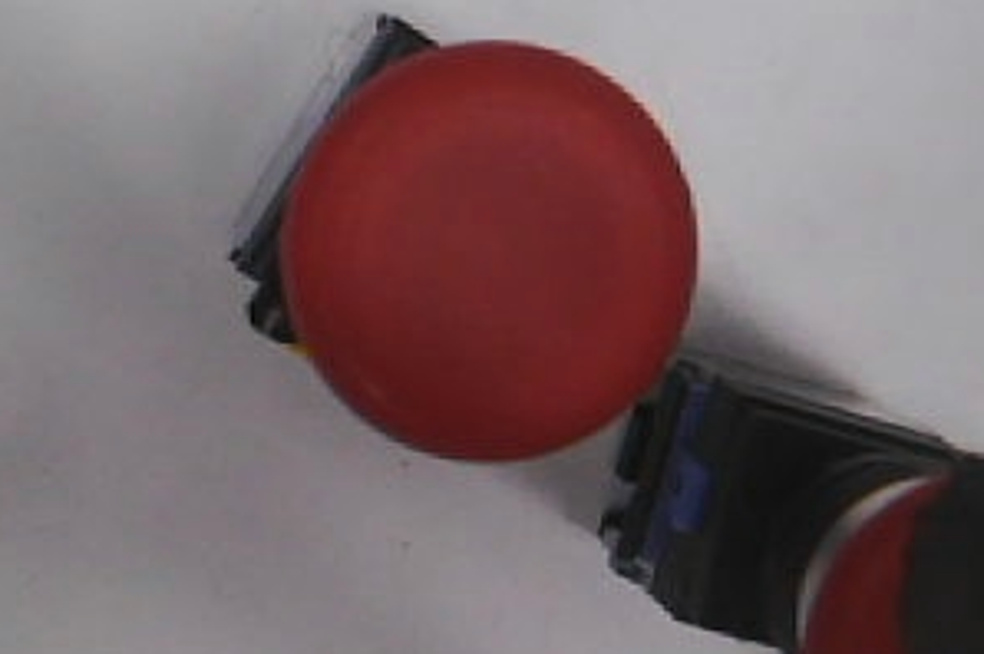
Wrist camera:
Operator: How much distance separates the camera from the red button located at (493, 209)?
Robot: 14.7 cm
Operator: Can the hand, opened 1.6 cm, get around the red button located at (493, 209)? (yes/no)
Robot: no
